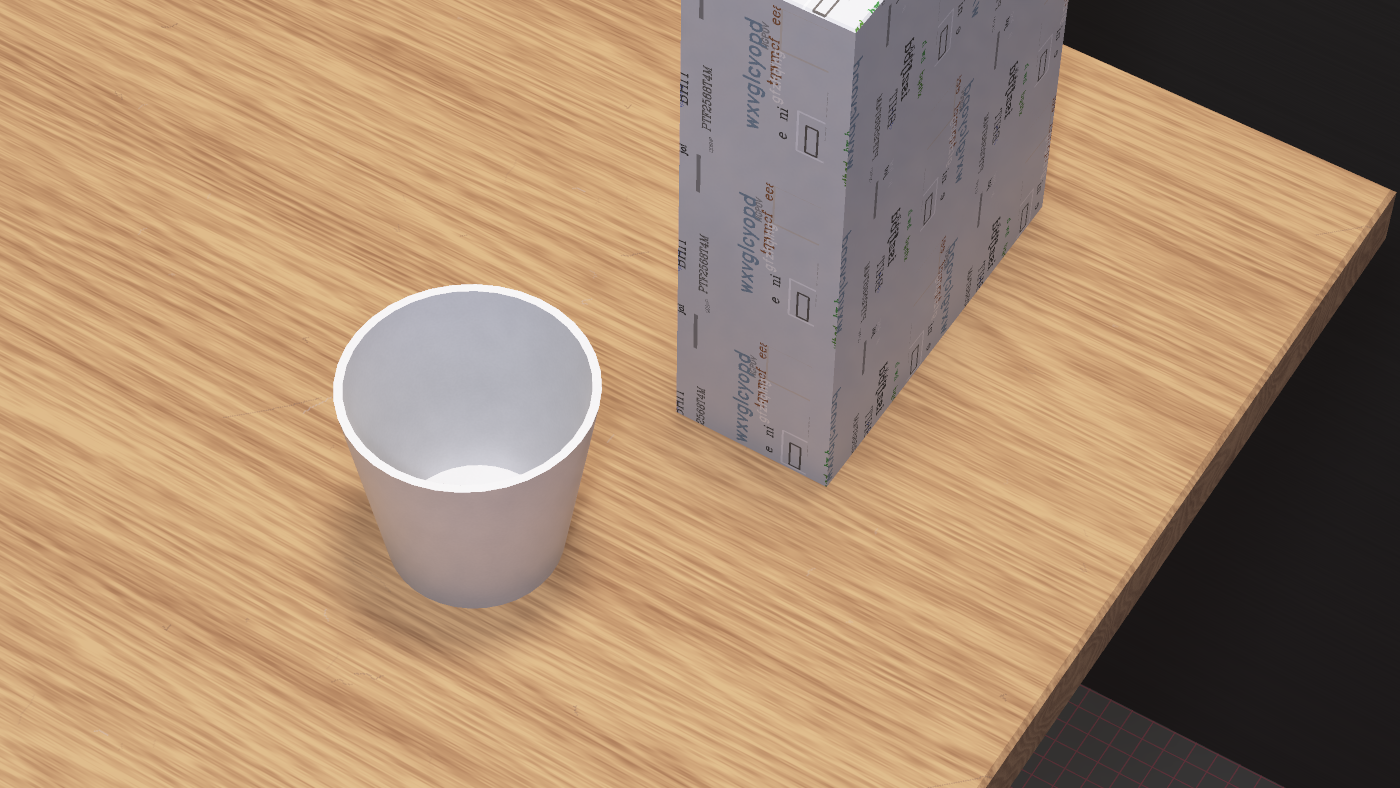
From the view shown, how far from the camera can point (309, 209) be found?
1365 mm

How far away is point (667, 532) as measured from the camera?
4.179 feet

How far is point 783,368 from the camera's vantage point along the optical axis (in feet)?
4.107

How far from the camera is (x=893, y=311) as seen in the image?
1265mm

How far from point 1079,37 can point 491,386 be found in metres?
0.720

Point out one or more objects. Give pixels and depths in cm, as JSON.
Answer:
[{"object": "cup", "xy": [470, 423], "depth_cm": 127.3}]

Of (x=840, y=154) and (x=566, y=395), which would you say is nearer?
(x=840, y=154)

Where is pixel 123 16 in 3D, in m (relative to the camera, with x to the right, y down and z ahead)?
(-0.222, -0.145, 1.426)

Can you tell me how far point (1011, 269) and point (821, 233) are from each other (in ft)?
0.586

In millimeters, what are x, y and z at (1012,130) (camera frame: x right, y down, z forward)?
(109, -92, 1295)

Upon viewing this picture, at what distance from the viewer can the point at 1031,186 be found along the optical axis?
1.346 metres

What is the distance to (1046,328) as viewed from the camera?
1.334m

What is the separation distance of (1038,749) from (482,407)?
42.08 inches

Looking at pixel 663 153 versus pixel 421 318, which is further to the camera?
pixel 663 153

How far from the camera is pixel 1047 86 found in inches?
51.53

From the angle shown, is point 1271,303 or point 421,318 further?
point 1271,303

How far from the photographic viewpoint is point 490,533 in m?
1.207
